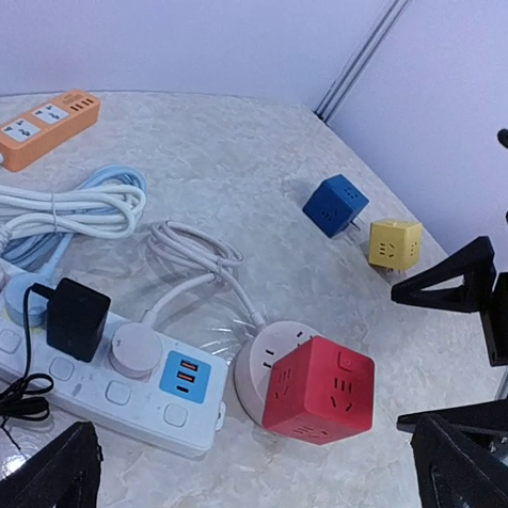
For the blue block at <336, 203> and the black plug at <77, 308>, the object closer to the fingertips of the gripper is the black plug.
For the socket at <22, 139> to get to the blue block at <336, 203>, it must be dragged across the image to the right.
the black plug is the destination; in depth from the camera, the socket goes closer
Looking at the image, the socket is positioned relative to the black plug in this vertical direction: up.
